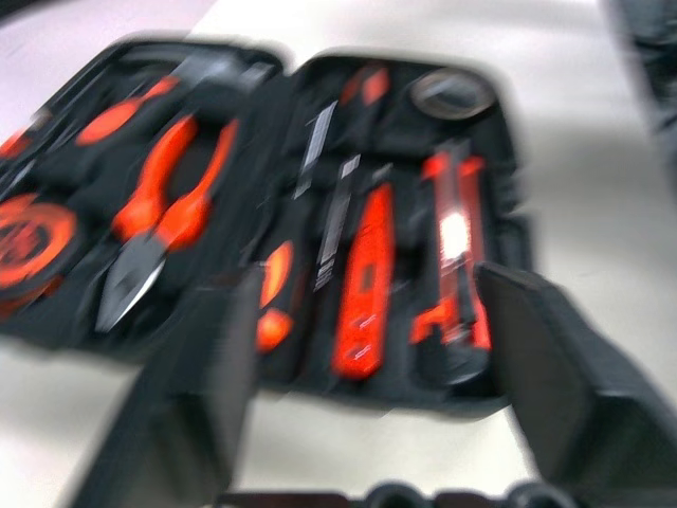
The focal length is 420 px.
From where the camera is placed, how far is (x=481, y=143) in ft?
0.791

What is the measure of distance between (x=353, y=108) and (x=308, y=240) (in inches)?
3.91

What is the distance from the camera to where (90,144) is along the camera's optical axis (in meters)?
0.215

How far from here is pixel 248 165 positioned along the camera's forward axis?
8.47 inches

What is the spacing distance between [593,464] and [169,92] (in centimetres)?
26.3

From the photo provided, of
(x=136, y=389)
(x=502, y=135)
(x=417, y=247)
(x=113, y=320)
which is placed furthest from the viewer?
(x=502, y=135)

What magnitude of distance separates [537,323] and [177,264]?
0.488 feet

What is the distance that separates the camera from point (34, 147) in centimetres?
22.3

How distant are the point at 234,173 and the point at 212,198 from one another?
0.020 meters

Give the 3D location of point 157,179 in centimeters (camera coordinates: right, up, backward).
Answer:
(-8.9, 3.8, -20.5)

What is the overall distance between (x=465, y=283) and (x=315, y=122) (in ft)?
0.429

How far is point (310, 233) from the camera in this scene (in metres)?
0.203

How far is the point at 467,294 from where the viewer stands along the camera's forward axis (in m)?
0.178

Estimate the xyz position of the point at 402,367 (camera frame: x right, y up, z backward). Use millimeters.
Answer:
(25, -44, -162)

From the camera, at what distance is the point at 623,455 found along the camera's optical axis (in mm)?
65

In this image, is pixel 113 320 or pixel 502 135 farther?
pixel 502 135

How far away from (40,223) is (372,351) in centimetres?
15.8

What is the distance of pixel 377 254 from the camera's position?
192 millimetres

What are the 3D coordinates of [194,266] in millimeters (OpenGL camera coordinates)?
(-62, -4, -179)

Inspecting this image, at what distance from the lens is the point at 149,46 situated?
0.275 metres

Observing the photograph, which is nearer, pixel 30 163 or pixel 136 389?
pixel 136 389

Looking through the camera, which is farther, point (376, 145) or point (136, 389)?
point (376, 145)

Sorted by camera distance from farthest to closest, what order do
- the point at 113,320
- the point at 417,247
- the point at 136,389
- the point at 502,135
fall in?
the point at 502,135 → the point at 417,247 → the point at 113,320 → the point at 136,389
